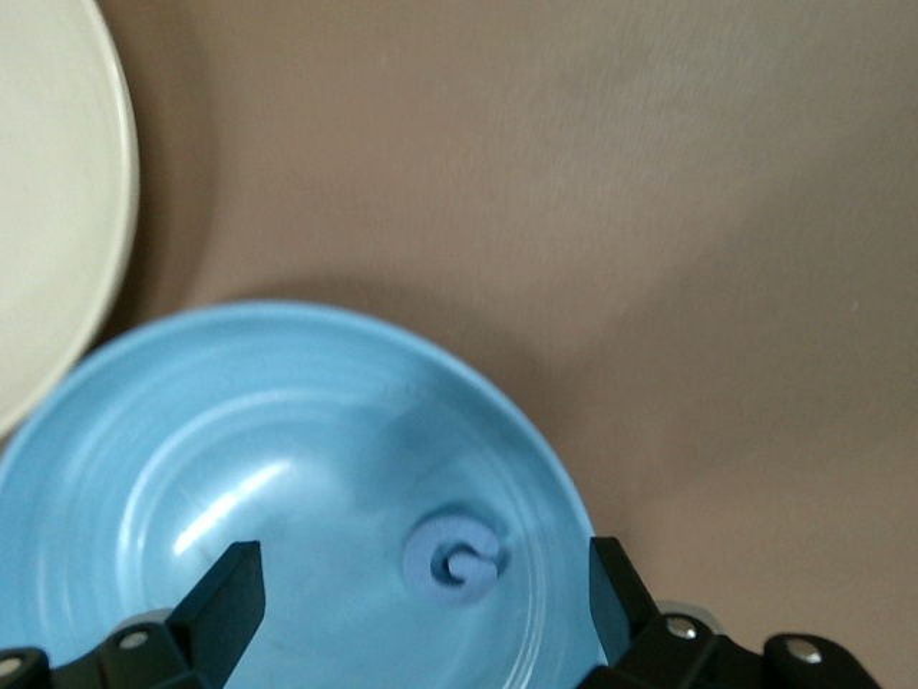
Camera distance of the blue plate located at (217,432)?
The depth is 18.7cm.
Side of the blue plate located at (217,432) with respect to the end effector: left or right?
The blue plate located at (217,432)? left.
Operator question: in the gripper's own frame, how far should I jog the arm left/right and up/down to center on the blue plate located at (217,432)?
It's 7.2cm to the left and 2.8cm up.
